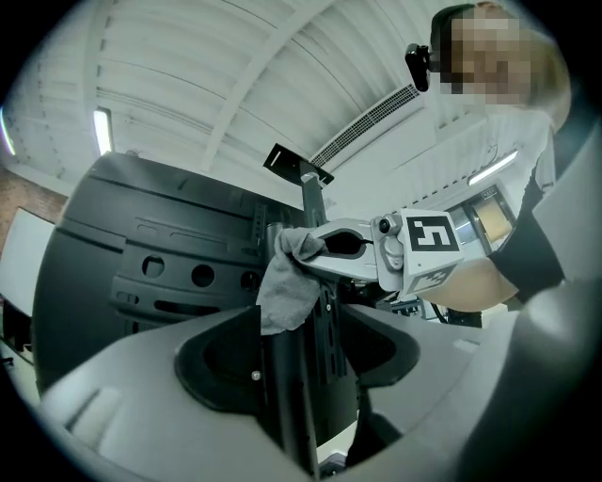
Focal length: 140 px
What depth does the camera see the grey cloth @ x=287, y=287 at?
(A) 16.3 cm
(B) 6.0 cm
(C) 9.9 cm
(A)
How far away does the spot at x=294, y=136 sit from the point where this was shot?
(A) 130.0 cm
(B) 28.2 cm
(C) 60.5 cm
(A)
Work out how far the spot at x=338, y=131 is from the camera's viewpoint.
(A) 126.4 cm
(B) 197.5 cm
(A)
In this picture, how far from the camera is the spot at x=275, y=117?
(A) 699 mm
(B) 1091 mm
(B)
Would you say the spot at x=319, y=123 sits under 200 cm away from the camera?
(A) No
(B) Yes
(B)
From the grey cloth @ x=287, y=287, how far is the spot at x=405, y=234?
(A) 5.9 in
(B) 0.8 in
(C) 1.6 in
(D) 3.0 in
(A)
